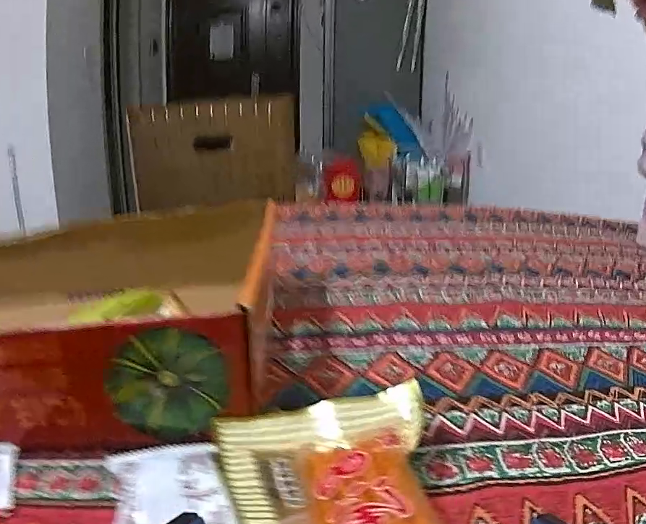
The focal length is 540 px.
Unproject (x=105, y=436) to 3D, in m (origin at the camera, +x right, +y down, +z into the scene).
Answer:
(-0.108, 0.080, 0.239)

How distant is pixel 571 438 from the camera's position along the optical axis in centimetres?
24.1

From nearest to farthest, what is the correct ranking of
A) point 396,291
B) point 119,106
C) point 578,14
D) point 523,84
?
point 396,291 → point 578,14 → point 523,84 → point 119,106

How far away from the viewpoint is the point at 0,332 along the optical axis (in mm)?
216

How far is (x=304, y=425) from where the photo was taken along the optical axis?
9.10 inches

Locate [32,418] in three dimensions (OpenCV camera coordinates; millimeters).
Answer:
(-147, 69, 233)

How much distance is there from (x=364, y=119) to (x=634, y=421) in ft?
9.73

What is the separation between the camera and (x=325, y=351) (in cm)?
33.7

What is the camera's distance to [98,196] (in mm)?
3332

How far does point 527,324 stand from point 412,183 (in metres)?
1.73

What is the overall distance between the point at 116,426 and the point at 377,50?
10.080 ft

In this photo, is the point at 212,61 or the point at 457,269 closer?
the point at 457,269

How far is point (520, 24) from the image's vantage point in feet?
4.84

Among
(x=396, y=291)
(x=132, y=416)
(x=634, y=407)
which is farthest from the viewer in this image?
(x=396, y=291)

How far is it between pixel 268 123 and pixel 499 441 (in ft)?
3.77

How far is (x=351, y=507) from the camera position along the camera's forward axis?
0.568 feet

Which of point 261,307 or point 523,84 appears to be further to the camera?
point 523,84

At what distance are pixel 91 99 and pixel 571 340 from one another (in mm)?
3478

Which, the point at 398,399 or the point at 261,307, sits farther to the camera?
the point at 261,307

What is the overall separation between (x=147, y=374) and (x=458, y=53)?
2320 millimetres

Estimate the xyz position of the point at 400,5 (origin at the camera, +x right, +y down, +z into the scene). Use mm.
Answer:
(405, -1534, 2892)

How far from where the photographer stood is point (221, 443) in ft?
0.73

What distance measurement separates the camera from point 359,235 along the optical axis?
609 millimetres
